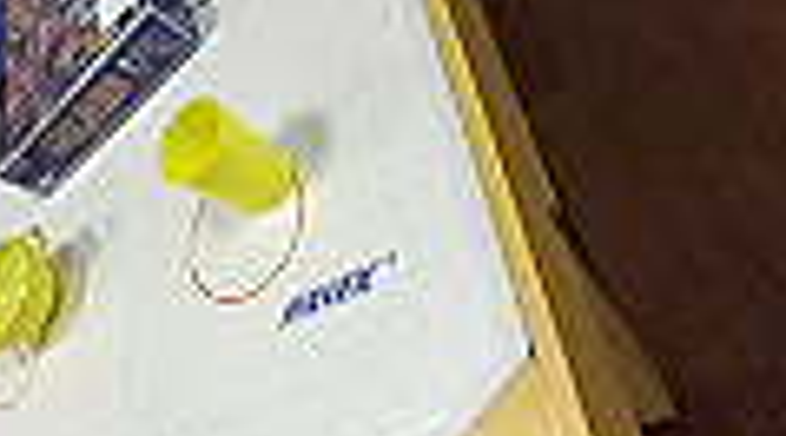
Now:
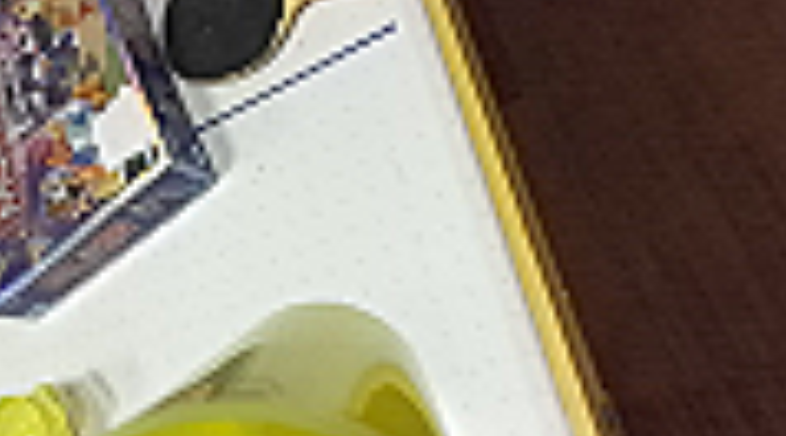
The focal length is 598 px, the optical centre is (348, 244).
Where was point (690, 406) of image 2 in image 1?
[756, 386]
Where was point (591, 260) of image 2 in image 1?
[638, 236]
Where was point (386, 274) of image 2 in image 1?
[328, 77]
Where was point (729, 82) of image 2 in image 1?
[783, 43]
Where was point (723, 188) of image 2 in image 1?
[782, 149]
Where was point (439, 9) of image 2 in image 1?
out of view
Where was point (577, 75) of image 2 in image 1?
[620, 57]
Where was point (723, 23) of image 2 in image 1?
out of view
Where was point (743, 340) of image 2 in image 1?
out of view
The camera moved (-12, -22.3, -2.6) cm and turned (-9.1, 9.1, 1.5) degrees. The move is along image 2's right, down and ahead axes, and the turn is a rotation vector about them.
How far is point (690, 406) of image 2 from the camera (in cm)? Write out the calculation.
Match in image 1: (756, 386)
Lens distortion: small
With the camera's turn undone = (756, 386) rotated by (9.1, -9.1, -1.5) degrees = (624, 272)
Shift in y = 272 − 406 = -134 px
Pixels from centre = 272 − 244 = 28 px
Depth = (focal length × move down − pixels from centre × move ahead) ÷ shift = (598 × (-22.3) − 28 × (-2.6)) ÷ (-134) = (-13335.4 − (-72.8)) ÷ (-134) = -13262.6 ÷ (-134) = 99.0 cm
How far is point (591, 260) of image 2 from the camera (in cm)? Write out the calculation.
Match in image 1: (638, 236)
Lens distortion: small
With the camera's turn undone = (638, 236) rotated by (9.1, -9.1, -1.5) degrees = (530, 137)
Shift in y = 137 − 260 = -123 px
Pixels from centre = 137 − 244 = -107 px
Depth = (focal length × move down − pixels from centre × move ahead) ÷ shift = (598 × (-22.3) − (-107) × (-2.6)) ÷ (-123) = (-13335.4 − 278.2) ÷ (-123) = -13613.6 ÷ (-123) = 110.7 cm
